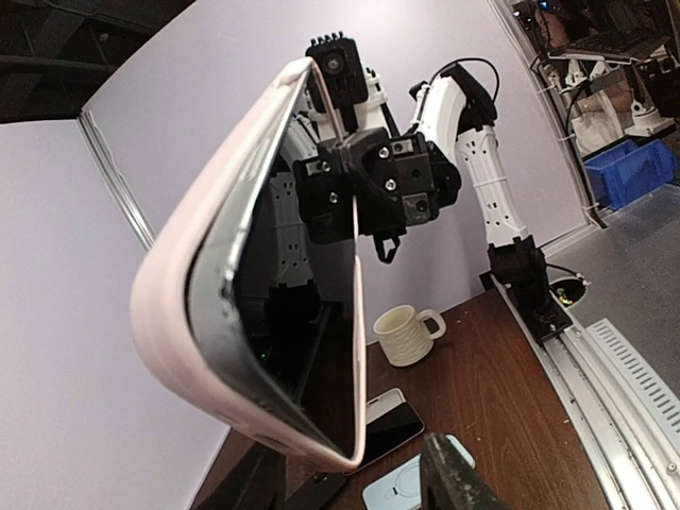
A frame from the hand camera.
Question: Is it the case that the spot at x=193, y=211 is closer to the camera than the spot at x=421, y=141? (yes/no)
Answer: yes

Question: Please estimate how far the spot at x=148, y=294 lies from the spot at x=615, y=213.
Answer: 36.4 inches

Question: Is the distance from the camera to the spot at x=648, y=324 greater than the distance to the spot at x=169, y=98? (yes/no)
Answer: no

